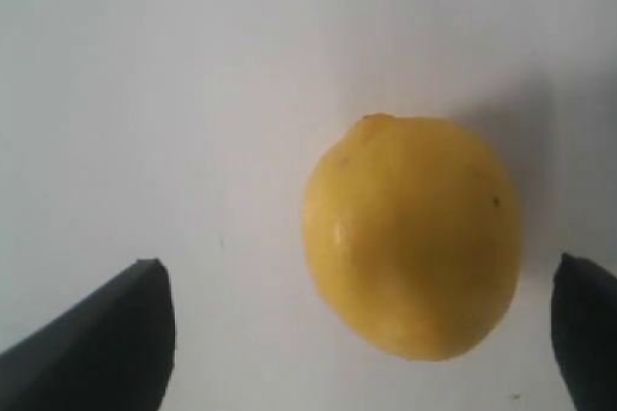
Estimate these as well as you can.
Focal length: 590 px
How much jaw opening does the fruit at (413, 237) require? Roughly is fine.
5 cm.
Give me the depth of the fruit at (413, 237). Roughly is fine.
13 cm.
